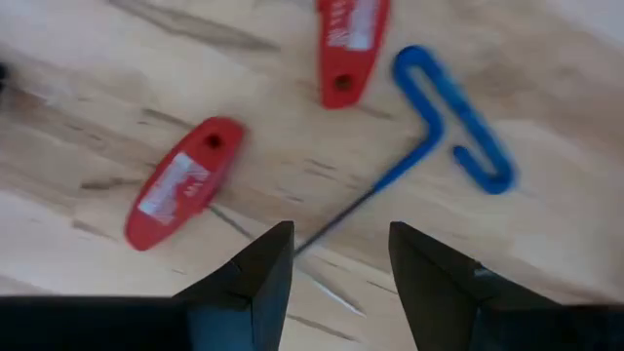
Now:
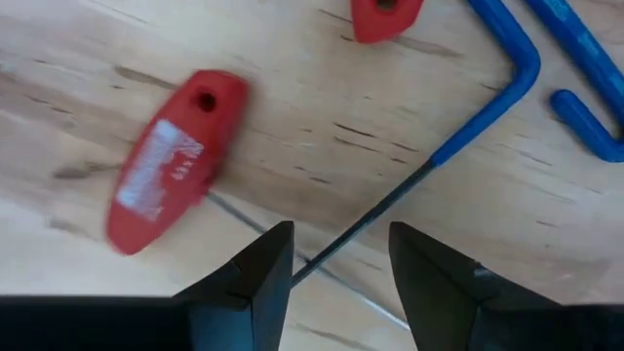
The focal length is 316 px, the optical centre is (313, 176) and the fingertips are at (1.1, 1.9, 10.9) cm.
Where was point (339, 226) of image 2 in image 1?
[307, 233]
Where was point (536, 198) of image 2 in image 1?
[447, 216]
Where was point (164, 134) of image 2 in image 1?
[181, 162]
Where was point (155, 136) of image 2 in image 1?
[174, 164]
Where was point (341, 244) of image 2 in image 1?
[308, 246]
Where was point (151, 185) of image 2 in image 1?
[167, 199]
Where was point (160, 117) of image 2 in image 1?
[179, 150]
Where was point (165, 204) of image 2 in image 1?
[176, 213]
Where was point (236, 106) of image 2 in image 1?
[235, 145]
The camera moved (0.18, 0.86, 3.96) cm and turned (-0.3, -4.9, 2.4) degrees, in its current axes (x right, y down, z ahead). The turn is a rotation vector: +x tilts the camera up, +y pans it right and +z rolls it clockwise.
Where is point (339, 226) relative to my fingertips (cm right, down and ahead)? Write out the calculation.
Match in image 1: (307, 233)
Lens distortion: small
Corrected for the turn = (307, 233) rotated by (0.3, 4.9, -2.4) degrees = (336, 231)
Shift in y = 231 - 226 = 5 px, too small to triangulate
Depth by eye: about 11.7 cm
Right of the camera = (x - centre x) * depth / focal length = (339 - 313) * 11.7 / 316 = 1.0 cm
Down from the camera = (y - centre y) * depth / focal length = (226 - 176) * 11.7 / 316 = 1.9 cm
Offset = (right, down, depth) - fingertips = (1.0, 1.9, 11.7) - (1.1, 1.9, 10.9) = (-0.1, 0.0, 0.8) cm
Would closing now pinch that exact spot? maybe
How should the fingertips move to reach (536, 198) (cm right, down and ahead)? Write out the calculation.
Match in image 1: (447, 216)
Lens distortion: small
Corrected for the turn = (447, 216) rotated by (0.3, 4.9, -2.4) degrees = (482, 209)
Shift in x = 482 - 536 = -54 px
Pixels from centre = 482 - 313 = 169 px
Depth = (focal length * move right - pixels from centre * move ahead) / shift = (316 * 0.18 - 169 * 3.96) / (-54) = (56.88 - 669.24) / (-54) = -612.36 / (-54) = 11.3 cm
Right of the camera = (x - centre x) * depth / focal length = (536 - 313) * 11.3 / 316 = 8.0 cm
Down from the camera = (y - centre y) * depth / focal length = (198 - 176) * 11.3 / 316 = 0.8 cm
Offset = (right, down, depth) - fingertips = (8.0, 0.8, 11.3) - (1.1, 1.9, 10.9) = (6.9, -1.1, 0.4) cm
Would closing now pinch that exact spot? no
